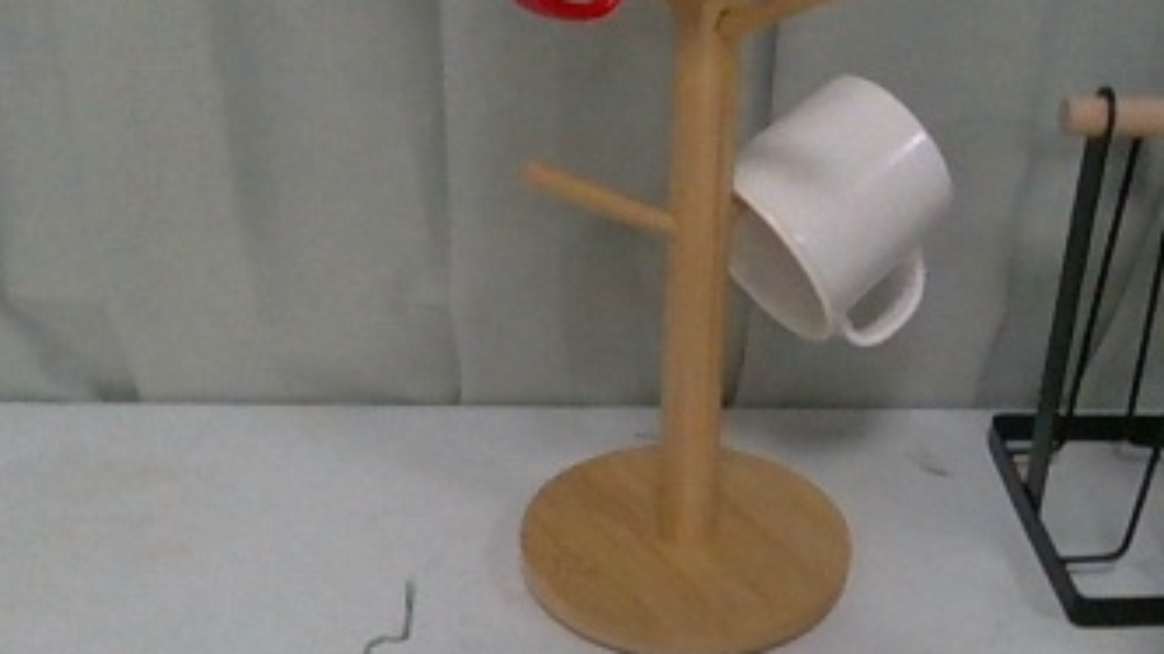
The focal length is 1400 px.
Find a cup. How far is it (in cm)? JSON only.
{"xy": [844, 187], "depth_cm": 46.9}
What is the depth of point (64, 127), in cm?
54.5
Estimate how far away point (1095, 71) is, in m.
0.55
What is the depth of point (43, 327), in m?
0.61
